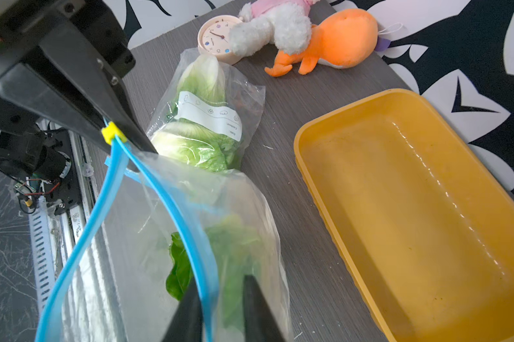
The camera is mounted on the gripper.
the on-screen vertical direction for getting the glossy yellow tray at pixel <447, 257> to the white label at pixel <220, 119> is up
To avoid the white label at pixel <220, 119>, the gripper should sidestep right.
The gripper lines up with the glossy yellow tray at pixel <447, 257> by moving to the right.
